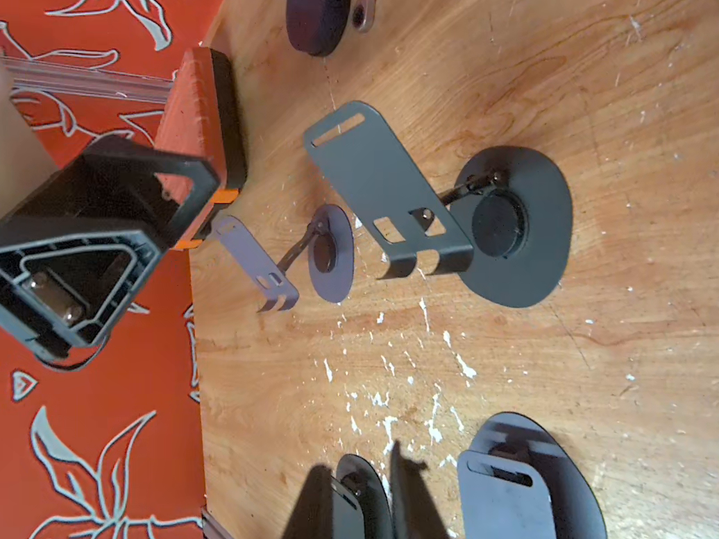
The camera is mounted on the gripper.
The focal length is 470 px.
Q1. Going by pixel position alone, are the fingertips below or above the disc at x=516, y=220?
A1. below

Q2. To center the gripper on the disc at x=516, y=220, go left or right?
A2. right

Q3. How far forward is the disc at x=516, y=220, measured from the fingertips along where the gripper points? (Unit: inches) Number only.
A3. 6.5

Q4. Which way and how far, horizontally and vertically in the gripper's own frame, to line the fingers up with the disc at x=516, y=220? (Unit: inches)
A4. right: 3.2, down: 0.9

